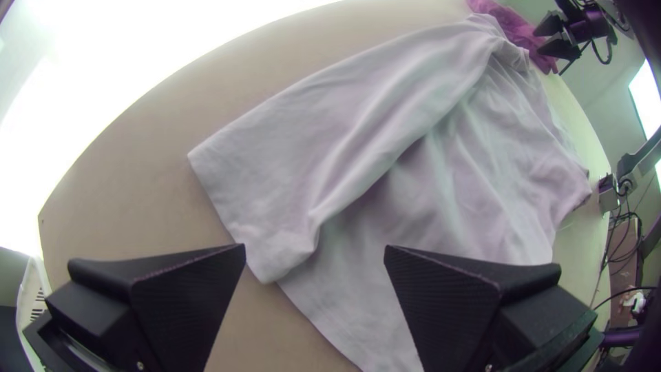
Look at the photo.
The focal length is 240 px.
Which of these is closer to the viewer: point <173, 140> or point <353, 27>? It's point <173, 140>.
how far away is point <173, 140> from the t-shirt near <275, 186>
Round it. ~0.13 m
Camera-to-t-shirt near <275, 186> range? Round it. Close to 0.21 m.
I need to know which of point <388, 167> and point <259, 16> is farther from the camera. Farther: point <259, 16>
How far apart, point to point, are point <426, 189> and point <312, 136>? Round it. I'd say 0.12 m.
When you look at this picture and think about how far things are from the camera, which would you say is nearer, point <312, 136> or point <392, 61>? The nearer one is point <312, 136>.
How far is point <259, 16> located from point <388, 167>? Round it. Somewhere around 0.31 m.
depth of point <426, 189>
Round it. The camera is 0.21 m from point <426, 189>.
